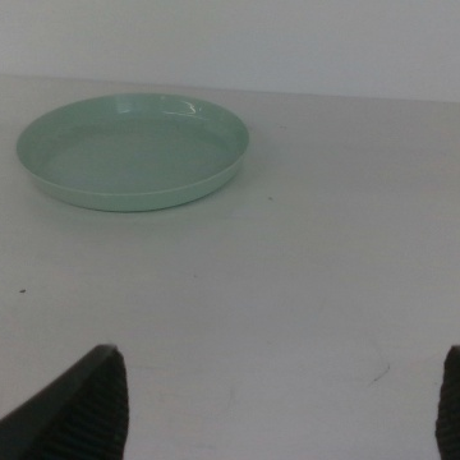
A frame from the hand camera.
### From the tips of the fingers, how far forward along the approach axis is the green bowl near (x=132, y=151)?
0.379 m more.

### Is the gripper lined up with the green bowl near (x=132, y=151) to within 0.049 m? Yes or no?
no

